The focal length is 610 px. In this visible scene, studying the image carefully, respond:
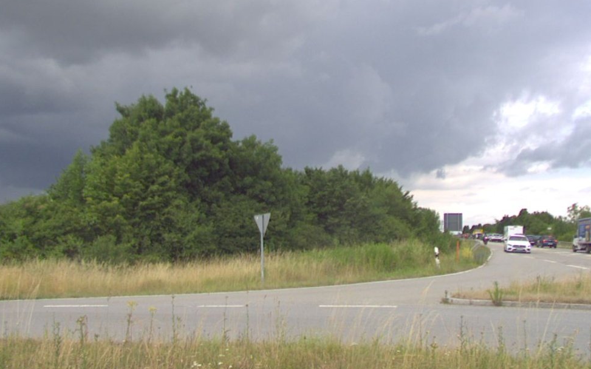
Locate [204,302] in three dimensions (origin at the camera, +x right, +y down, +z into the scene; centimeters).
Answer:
(-212, 266, 1383)

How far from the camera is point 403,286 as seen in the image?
1856cm

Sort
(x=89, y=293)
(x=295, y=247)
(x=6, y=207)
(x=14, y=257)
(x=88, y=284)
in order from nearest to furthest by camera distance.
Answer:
(x=89, y=293), (x=88, y=284), (x=14, y=257), (x=6, y=207), (x=295, y=247)

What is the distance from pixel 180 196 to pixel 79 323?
68.0 ft

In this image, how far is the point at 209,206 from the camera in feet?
107

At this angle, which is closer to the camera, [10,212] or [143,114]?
[10,212]

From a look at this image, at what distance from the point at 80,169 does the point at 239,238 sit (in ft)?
28.7

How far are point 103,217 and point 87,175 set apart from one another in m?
2.85

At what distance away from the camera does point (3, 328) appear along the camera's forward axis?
9.39 metres

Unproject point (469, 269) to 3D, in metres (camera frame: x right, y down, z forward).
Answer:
(7.49, 3.58, 26.50)

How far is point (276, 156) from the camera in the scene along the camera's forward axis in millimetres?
35017

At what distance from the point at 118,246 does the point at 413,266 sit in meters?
13.8

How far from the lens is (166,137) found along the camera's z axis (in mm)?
32993

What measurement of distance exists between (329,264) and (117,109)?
18548 millimetres

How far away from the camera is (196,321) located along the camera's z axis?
33.4 feet

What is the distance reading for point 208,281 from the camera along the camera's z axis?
65.4 ft

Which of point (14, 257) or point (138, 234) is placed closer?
point (14, 257)

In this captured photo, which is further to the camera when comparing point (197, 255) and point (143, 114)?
point (143, 114)

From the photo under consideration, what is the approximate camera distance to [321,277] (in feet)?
72.8

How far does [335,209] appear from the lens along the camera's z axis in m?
40.9

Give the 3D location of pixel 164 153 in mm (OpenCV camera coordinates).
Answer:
(-6906, -1562, 31627)

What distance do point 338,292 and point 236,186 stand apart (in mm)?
18478

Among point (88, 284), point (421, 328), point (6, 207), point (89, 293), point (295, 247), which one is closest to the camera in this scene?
point (421, 328)
